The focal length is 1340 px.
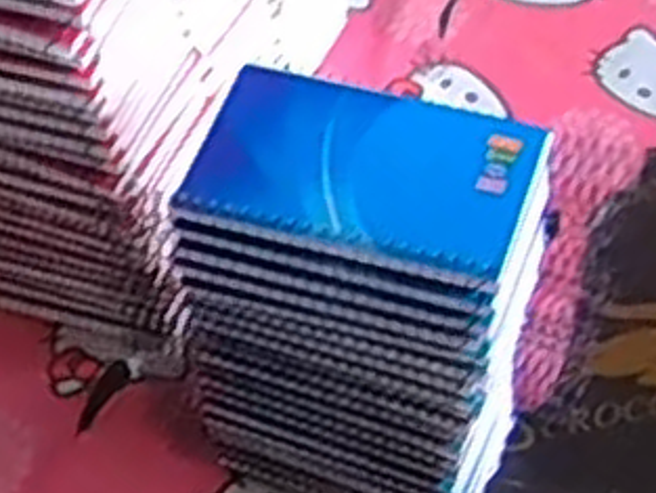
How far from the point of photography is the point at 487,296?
503 millimetres

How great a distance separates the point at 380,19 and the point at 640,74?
0.605 feet

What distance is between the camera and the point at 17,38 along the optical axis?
591 millimetres

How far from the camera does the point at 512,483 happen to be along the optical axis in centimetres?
70.0

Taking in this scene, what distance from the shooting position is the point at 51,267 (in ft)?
2.451

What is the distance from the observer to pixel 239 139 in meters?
0.545

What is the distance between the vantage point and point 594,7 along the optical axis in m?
0.950

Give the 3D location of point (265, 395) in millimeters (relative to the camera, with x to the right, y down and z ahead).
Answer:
(-29, 70, 628)

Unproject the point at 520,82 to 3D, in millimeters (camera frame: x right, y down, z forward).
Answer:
(130, -110, 901)

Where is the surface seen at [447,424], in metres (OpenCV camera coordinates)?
(0.052, 0.078, 0.584)

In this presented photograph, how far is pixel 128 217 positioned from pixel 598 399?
0.272 metres

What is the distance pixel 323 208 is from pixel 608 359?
0.289m

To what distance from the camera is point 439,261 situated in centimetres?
50.2

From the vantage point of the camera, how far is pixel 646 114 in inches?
34.80

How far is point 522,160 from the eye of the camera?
533mm
